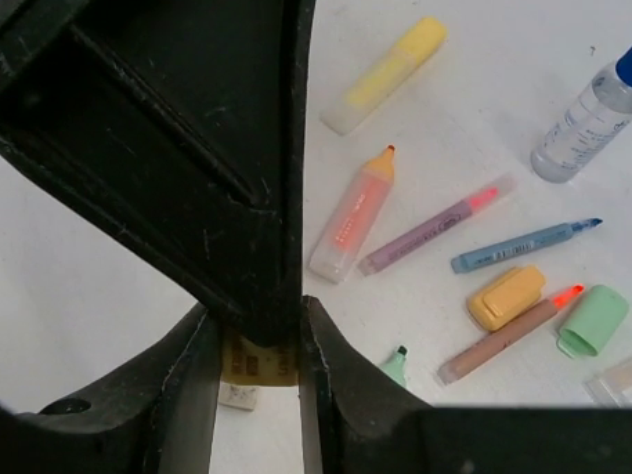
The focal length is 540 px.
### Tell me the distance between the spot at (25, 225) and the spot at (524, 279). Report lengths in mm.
302 mm.

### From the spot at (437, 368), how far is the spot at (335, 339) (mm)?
218 mm.

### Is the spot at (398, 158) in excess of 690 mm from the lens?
No.

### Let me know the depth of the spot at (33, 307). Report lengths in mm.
301 mm.

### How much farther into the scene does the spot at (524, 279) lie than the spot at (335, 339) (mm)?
211 mm.

